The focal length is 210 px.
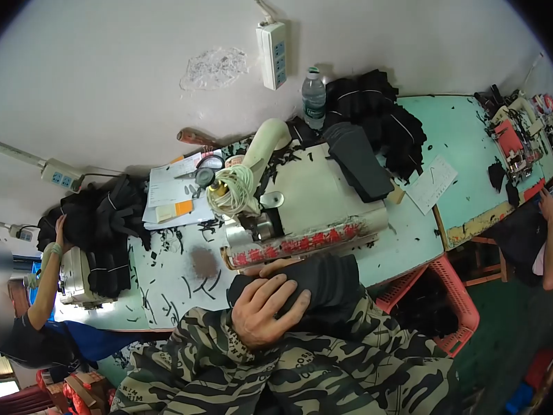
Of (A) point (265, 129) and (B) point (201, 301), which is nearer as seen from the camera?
(A) point (265, 129)

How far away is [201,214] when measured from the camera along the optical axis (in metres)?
0.617

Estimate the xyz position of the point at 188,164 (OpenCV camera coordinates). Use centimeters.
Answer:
(-29.1, -14.9, 65.9)

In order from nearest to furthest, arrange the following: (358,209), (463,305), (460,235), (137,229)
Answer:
(358,209), (460,235), (137,229), (463,305)

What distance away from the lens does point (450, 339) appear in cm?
82.9

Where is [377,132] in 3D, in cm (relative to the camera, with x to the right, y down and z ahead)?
(27.4, -20.8, 50.6)

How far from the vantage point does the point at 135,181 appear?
587 mm

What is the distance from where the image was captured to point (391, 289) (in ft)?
3.456

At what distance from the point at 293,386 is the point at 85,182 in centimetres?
80.9

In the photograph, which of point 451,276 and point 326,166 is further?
point 451,276

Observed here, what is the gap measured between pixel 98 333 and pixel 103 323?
0.375 ft

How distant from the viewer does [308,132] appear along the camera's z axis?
0.606m

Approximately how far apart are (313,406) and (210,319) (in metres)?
0.210

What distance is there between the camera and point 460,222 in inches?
19.07

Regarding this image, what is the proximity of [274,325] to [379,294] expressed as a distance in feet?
3.910

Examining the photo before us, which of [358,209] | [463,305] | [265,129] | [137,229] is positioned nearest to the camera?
[265,129]

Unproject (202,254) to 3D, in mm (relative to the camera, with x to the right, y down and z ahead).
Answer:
(-219, 138, 593)

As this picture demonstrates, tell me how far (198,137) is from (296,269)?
1.600 ft

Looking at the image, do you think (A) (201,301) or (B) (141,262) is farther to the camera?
(B) (141,262)

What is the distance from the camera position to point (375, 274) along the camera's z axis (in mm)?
507

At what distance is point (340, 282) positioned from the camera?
28.8cm

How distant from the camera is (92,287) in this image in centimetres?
52.1

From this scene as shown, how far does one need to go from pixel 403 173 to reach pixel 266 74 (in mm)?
465
